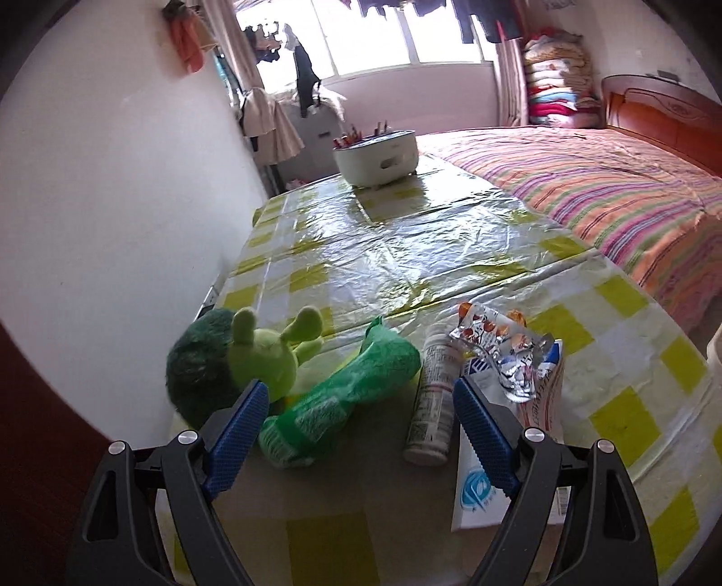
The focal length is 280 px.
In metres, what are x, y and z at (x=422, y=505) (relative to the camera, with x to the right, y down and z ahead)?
(0.037, 0.120, 0.133)

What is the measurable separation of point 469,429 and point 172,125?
3.194ft

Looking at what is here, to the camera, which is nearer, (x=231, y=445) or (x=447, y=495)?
(x=231, y=445)

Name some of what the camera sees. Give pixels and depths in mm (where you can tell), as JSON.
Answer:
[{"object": "white round container", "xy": [377, 156], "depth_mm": 558}, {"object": "white bottle", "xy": [431, 397], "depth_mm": 163}, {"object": "crumpled foil snack wrapper", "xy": [501, 347], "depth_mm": 145}, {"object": "green crumpled bag", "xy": [343, 392], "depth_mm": 110}, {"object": "striped sheet", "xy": [609, 189]}, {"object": "checked table cover", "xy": [406, 253], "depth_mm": 357}]

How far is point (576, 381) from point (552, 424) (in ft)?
0.19

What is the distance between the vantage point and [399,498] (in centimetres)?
14.0

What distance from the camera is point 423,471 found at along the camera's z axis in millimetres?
151

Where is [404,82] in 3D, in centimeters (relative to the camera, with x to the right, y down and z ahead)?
(39.9, -203.0, 188.9)

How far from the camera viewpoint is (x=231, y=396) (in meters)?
0.16

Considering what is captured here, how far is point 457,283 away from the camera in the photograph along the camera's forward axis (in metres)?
0.28

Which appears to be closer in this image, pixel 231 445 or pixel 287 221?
pixel 231 445

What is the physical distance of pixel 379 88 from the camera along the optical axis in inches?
75.16

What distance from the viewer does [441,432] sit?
0.14 m

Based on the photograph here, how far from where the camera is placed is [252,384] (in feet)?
0.34

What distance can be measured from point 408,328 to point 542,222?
0.925 feet

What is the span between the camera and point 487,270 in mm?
287

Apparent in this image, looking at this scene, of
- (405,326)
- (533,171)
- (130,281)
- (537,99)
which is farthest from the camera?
(537,99)

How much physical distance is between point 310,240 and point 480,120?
2.72 metres
